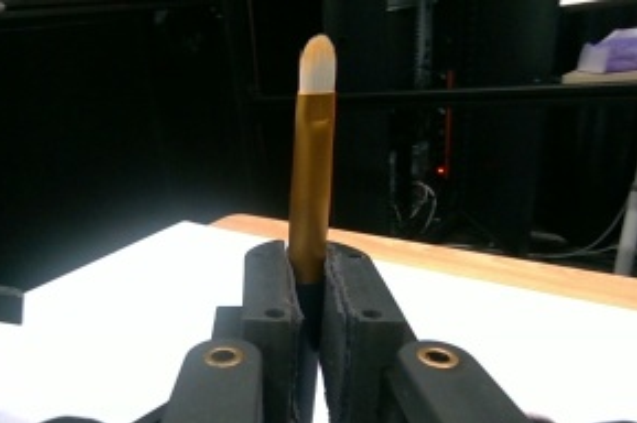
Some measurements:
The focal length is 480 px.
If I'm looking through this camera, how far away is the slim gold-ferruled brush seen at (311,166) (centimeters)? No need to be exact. 9cm
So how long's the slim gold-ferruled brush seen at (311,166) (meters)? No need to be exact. 0.05m
